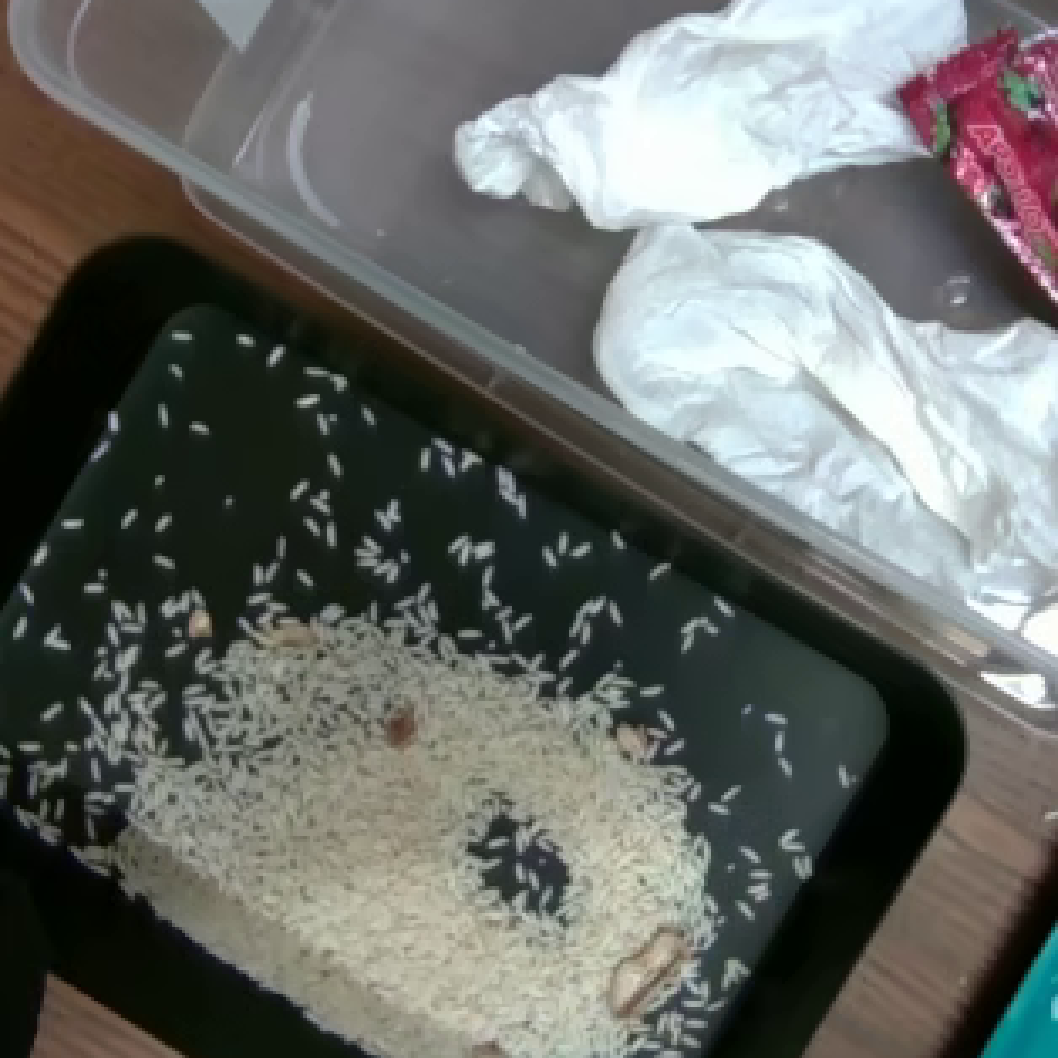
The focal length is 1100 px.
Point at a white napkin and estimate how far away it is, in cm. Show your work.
Pixel: (742, 102)
Endpoints: (466, 178), (962, 16)
Size in pixels = √((962 − 466)² + (178 − 16)²) = 522 px
Actual size ≈ 14.6 cm
Depth = focal length × actual size ÷ size in pixels = 1100 × 14.6 ÷ 522 = 30.8 cm
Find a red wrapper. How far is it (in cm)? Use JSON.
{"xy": [1025, 106], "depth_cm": 28.1}
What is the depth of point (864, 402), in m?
0.296
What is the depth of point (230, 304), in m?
0.325
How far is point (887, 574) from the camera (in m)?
0.241
